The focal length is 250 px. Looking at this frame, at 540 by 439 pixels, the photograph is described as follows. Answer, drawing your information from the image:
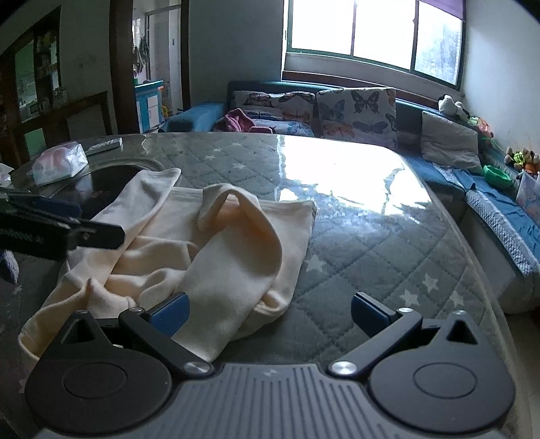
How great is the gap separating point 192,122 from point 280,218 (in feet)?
4.000

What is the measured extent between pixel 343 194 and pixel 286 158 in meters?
0.156

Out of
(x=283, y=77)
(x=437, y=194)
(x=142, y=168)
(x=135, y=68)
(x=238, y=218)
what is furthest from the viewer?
(x=135, y=68)

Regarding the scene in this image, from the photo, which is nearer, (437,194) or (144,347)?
(144,347)

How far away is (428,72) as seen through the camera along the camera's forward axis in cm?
193.3

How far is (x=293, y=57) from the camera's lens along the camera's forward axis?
206.5cm

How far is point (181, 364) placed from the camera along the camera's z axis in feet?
0.186

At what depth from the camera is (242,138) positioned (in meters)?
0.560

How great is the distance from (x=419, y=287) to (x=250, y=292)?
0.561 ft

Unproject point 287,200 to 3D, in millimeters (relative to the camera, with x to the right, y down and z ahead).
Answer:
(22, -48, 343)

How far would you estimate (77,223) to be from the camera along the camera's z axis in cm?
13.6

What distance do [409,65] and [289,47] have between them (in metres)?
1.333

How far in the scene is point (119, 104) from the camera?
1889 millimetres

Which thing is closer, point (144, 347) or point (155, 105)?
point (144, 347)

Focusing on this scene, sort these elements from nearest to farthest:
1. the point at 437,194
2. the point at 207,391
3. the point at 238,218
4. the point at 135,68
the point at 207,391 < the point at 238,218 < the point at 437,194 < the point at 135,68

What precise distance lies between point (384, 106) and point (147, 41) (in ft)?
11.937

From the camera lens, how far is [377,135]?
1624 millimetres

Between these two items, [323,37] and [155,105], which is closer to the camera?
[323,37]

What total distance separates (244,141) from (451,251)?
0.470 metres

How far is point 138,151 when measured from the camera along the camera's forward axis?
51.1 centimetres

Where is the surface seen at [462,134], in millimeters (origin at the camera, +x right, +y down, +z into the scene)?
(1546, -809, 1467)

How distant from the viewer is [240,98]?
1.659 metres

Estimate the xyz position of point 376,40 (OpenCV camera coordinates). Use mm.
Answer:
(1110, -2048, 1873)
